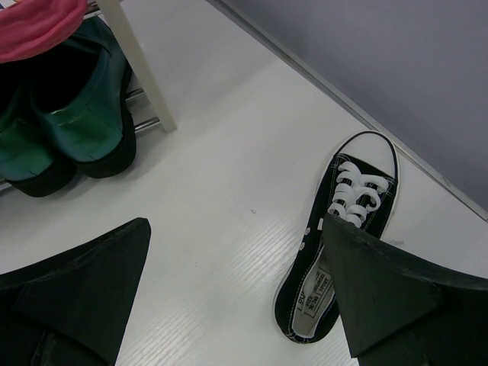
- Looking at the image, how far left or right of the fingertips is the silver rod at x=148, y=123? Answer in centimetres.
- left 12.5 cm
- What's the forward offset of the shoe at x=80, y=78 from the fingertips along the tool axis? Answer in centimetres.
- 19.9 cm
- By how much should the gripper move forward to bring its tips level with the silver rod at x=148, y=123? Answer in centimetres.
- 24.4 cm
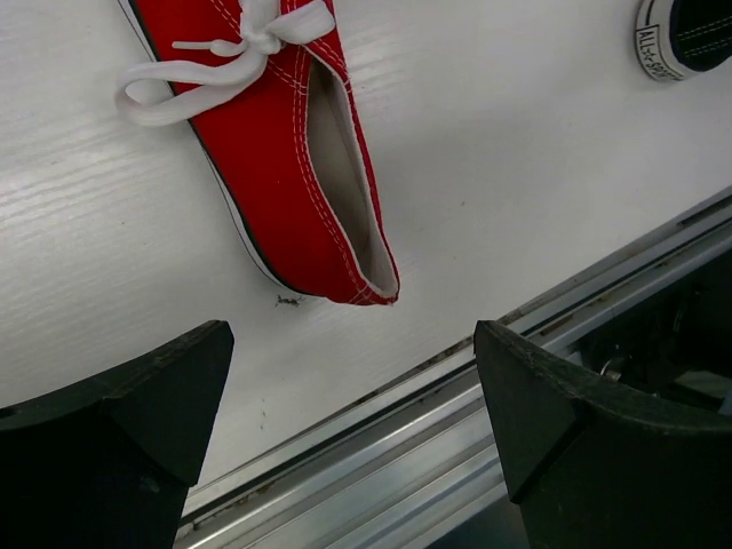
- Looking at the image, how far left or right of the fingertips is the black shoe at x=682, y=34? Answer in centimetres.
- right 19.2 cm
- What's the forward offset of the black shoe at x=682, y=34 from the fingertips along the tool axis? Answer in centimetres.
- 19.6 cm
- By how much should the gripper move forward to bring its tips level with the red shoe at x=265, y=88? Answer in centimetres.
- 7.8 cm
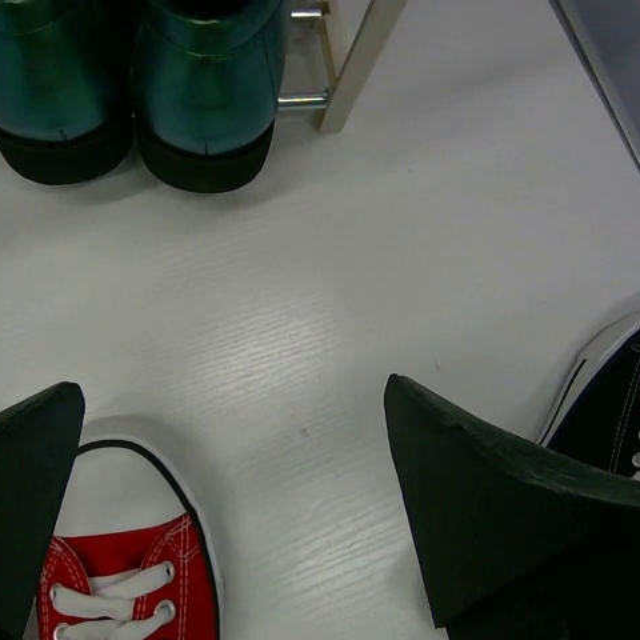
- Looking at the image, how far left or right of the fingertips is the red shoe at x=131, y=570? Answer in centimetres.
- left 4.9 cm
